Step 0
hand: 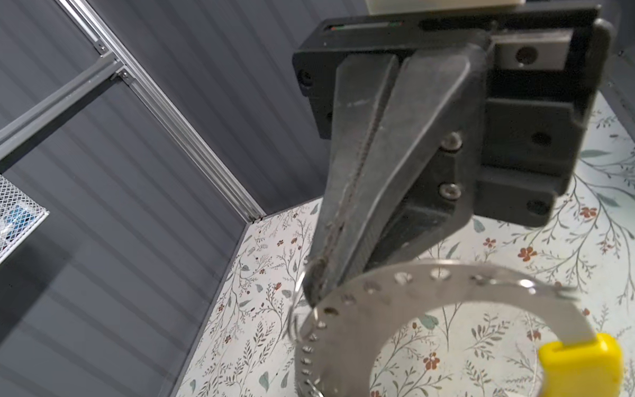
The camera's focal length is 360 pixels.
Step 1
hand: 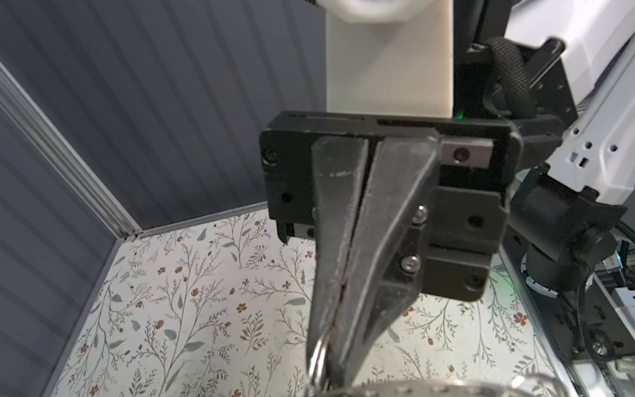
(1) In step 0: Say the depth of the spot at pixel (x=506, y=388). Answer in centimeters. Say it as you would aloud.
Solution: thirty-five centimetres
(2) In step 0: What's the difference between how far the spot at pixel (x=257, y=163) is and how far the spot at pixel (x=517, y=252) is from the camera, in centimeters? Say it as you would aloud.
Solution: forty-two centimetres
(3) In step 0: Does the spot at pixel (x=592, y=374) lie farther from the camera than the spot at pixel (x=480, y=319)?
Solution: no
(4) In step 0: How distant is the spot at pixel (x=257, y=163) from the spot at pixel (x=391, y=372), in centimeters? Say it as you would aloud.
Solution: fifty-seven centimetres
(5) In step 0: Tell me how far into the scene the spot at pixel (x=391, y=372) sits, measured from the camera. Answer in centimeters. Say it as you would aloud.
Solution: forty-two centimetres
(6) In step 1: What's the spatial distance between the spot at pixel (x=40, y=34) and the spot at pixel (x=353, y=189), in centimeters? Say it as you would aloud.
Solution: sixty-eight centimetres
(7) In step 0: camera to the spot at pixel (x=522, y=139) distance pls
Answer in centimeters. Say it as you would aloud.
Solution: thirteen centimetres
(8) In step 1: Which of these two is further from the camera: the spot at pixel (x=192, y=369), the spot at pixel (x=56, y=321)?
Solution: the spot at pixel (x=56, y=321)
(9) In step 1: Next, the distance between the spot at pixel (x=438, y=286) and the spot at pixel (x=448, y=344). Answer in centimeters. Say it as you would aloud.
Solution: thirty-two centimetres
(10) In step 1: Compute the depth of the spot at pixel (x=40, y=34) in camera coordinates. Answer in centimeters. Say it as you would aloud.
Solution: fifty-five centimetres
